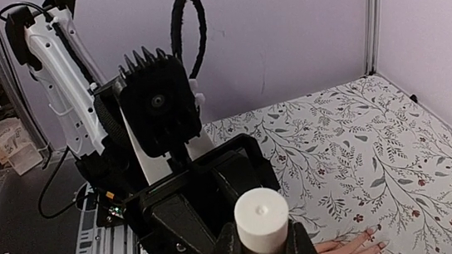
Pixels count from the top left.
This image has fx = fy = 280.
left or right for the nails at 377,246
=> right
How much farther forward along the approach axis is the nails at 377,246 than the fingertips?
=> 16.0 centimeters
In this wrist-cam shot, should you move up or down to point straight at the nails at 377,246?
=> down
